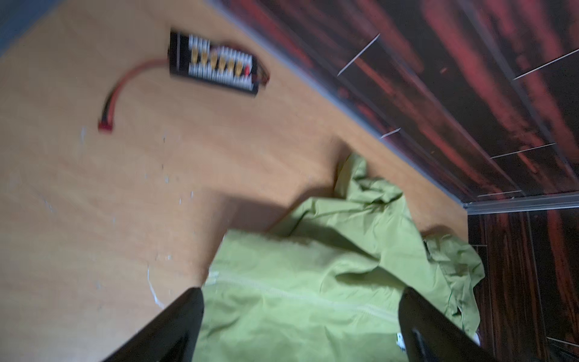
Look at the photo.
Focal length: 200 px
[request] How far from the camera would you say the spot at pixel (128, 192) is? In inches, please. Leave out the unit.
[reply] 10.4
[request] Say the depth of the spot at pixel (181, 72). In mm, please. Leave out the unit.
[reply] 315
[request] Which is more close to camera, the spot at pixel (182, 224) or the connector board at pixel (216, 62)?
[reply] spot at pixel (182, 224)
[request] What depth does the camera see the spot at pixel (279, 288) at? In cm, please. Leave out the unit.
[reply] 28.6
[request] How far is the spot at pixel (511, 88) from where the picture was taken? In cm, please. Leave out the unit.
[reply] 37.6
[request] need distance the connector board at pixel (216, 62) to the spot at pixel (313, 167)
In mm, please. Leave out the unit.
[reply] 249
